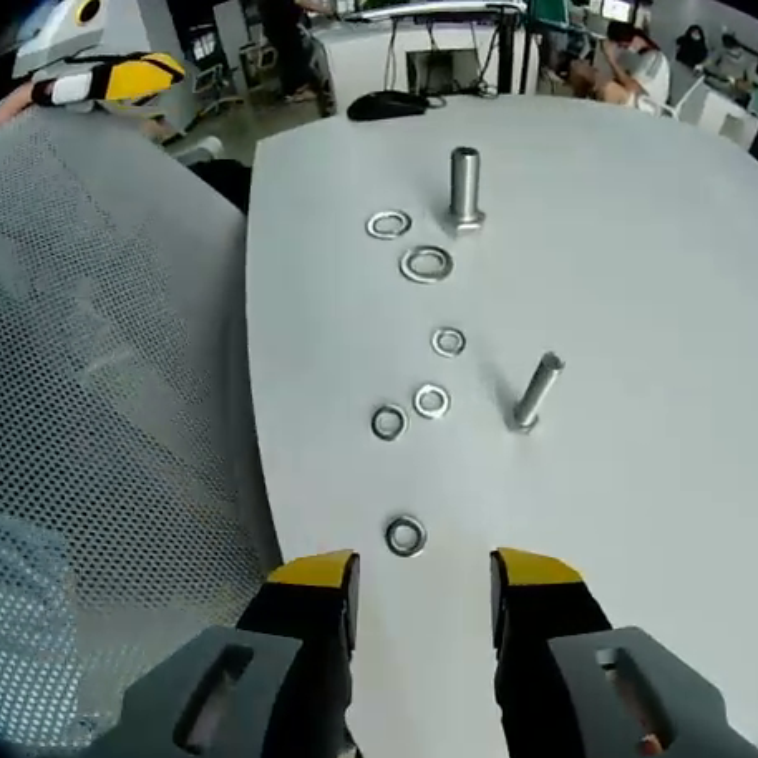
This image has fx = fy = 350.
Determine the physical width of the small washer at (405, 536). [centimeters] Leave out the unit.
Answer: 2.0
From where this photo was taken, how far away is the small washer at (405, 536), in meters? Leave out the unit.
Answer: 0.159
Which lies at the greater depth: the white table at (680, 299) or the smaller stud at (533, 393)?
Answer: white table
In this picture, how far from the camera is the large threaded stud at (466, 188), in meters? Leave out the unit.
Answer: 0.204
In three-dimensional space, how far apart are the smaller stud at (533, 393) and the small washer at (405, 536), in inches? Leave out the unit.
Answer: 3.5
